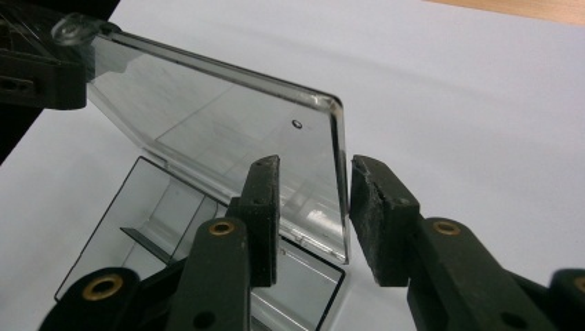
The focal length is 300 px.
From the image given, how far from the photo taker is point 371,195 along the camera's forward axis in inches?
3.38

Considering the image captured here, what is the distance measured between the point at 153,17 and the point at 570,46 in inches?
16.30

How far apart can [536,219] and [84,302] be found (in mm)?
224

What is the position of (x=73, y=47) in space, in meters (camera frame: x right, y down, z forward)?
(-0.119, -0.064, 0.162)

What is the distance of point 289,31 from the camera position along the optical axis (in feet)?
0.959

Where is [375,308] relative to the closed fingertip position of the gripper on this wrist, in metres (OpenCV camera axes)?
(0.046, 0.086, 0.081)

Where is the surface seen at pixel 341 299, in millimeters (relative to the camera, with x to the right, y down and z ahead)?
(33, 91, 201)

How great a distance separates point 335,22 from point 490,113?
154 millimetres

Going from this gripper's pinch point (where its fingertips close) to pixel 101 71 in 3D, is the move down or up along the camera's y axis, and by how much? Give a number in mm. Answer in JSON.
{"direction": "up", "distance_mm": 61}

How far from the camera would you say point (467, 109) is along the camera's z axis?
215 mm

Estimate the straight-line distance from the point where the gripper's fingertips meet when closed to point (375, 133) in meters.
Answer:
0.134

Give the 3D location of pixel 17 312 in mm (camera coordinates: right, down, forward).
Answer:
(-261, 140, 284)

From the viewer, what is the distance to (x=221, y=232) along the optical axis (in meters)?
0.069

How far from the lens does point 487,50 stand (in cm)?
22.4

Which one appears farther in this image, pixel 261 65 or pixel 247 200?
pixel 261 65

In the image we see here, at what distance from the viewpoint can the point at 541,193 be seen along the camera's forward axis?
0.602 feet

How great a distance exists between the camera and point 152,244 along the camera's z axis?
0.811ft

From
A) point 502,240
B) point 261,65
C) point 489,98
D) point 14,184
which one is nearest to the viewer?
point 502,240

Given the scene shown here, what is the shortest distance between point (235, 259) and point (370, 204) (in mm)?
43

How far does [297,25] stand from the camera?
0.291 m

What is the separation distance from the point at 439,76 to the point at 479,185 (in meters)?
0.089

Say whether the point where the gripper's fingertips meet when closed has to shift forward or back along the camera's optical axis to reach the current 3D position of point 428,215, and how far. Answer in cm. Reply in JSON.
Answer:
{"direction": "forward", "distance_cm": 8.8}

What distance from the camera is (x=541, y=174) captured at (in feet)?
0.613

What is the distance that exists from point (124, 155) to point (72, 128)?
0.328 feet

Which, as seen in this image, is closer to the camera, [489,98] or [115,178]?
[489,98]

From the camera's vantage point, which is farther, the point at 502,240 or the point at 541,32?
the point at 541,32

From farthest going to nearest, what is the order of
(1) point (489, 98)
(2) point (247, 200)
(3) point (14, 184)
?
1. (3) point (14, 184)
2. (1) point (489, 98)
3. (2) point (247, 200)
